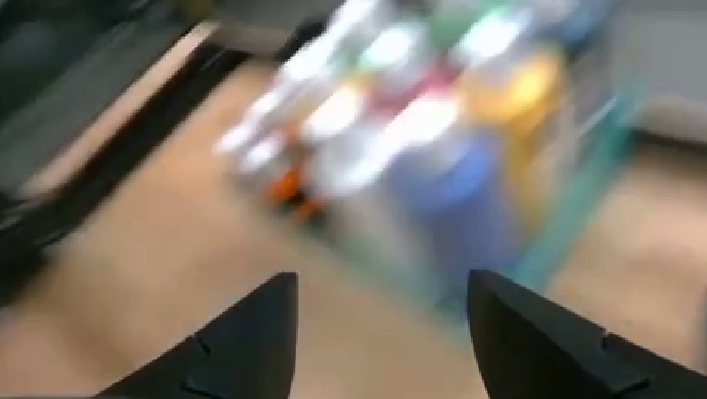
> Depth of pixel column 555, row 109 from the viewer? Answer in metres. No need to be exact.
0.26 metres.
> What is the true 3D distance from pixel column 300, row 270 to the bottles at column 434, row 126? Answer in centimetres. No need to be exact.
23 centimetres.
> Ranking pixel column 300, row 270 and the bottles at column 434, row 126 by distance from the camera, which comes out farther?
Pixel column 300, row 270.
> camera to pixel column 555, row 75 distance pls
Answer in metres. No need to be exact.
0.25 metres.
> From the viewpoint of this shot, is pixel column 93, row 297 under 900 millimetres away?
Yes.
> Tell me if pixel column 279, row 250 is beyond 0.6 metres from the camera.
No.
